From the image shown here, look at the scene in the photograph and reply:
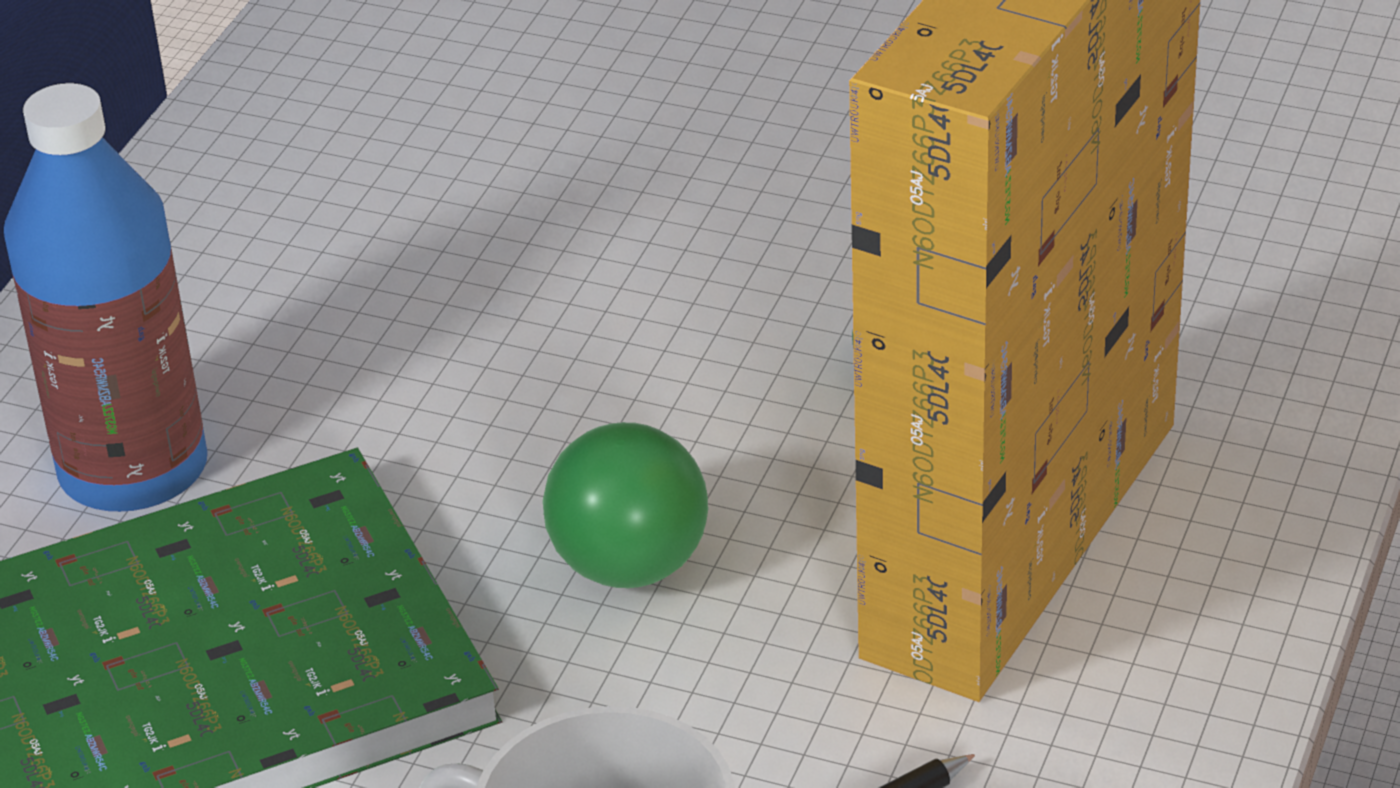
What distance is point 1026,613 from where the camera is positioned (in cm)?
134.1

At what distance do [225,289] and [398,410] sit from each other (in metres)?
0.123

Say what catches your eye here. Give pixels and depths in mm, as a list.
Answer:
- bottle (102,313): 1362 mm
- ball (625,505): 1336 mm

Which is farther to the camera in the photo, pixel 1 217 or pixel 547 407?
pixel 1 217

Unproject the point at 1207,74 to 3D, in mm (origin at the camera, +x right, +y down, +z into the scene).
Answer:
(245, -154, 1641)

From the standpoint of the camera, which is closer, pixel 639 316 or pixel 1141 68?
pixel 1141 68

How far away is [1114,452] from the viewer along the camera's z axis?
54.34 inches

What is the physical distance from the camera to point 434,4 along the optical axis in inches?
67.57

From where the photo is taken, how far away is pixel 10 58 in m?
1.892

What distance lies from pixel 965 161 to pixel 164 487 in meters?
0.431

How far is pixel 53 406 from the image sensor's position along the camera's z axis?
4.604 ft

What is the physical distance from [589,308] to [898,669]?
27.0 centimetres

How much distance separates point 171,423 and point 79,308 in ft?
0.252

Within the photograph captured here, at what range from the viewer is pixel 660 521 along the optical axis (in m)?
1.340

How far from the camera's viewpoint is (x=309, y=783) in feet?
4.272

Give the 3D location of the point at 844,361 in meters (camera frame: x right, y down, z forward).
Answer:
(0.063, -0.014, 1.486)

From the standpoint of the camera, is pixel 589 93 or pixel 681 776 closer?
pixel 681 776

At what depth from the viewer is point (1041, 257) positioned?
1.232m
